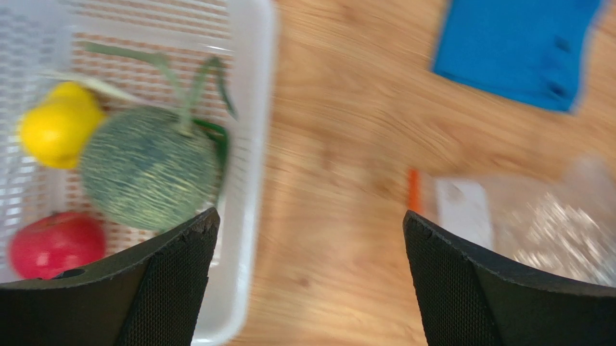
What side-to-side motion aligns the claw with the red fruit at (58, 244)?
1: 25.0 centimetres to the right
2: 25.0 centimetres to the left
2: 25.0 centimetres to the left
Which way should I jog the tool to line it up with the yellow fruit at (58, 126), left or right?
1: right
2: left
2: left
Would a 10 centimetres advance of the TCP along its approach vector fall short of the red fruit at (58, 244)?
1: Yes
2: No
2: No
